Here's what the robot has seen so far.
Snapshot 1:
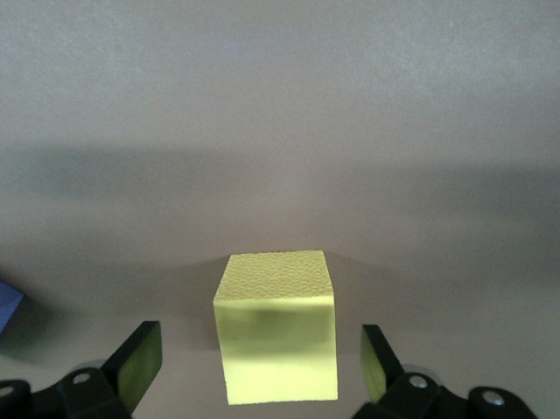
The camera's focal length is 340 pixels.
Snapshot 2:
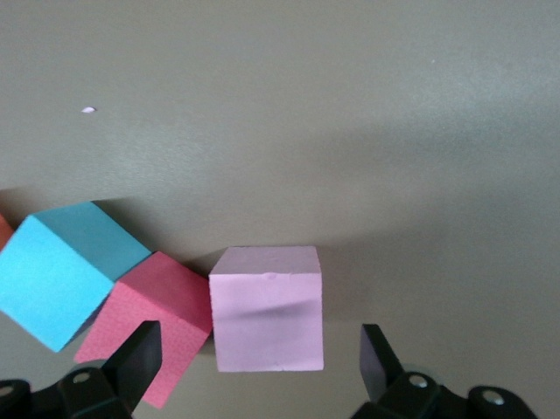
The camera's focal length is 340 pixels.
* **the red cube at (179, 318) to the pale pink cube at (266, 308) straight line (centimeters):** 5.0
